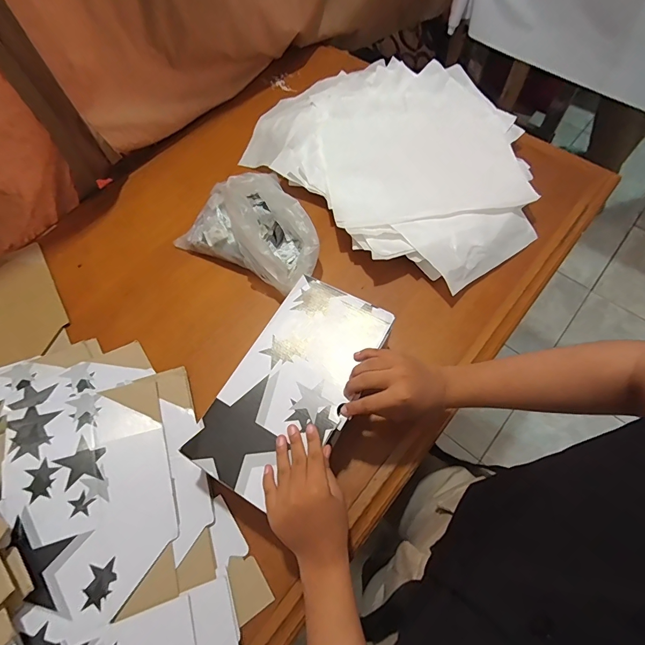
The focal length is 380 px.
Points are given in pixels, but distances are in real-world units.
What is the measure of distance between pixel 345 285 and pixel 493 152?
36.7 centimetres

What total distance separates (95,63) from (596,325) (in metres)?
1.61

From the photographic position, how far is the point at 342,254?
2.208 ft

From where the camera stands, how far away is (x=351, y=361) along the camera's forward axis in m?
0.48

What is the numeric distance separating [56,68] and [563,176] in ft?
2.87

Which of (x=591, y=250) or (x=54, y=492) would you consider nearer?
(x=54, y=492)

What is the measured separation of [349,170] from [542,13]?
2.194 ft

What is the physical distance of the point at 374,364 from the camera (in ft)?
1.46

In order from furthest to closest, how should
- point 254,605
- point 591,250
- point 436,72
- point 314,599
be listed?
1. point 591,250
2. point 436,72
3. point 254,605
4. point 314,599

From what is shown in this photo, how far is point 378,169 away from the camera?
0.70 metres

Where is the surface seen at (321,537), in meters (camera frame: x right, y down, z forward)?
(-0.001, 0.217, 0.384)

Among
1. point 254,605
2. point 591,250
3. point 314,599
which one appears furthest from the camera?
point 591,250

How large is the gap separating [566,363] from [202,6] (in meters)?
0.82

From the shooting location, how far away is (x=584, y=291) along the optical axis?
1.47 meters

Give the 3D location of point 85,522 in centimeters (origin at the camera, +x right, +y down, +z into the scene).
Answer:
(-29.2, 24.7, 46.9)

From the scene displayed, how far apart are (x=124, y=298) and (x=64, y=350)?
0.12 meters

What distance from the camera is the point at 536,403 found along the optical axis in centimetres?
40.1

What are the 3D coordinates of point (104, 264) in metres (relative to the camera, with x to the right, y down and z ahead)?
(-0.399, -0.106, 0.698)

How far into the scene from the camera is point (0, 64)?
524 mm

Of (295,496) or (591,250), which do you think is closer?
(295,496)

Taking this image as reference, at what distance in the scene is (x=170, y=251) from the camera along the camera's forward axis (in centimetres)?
70.3

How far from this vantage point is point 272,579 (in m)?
0.48

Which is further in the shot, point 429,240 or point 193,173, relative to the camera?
point 193,173
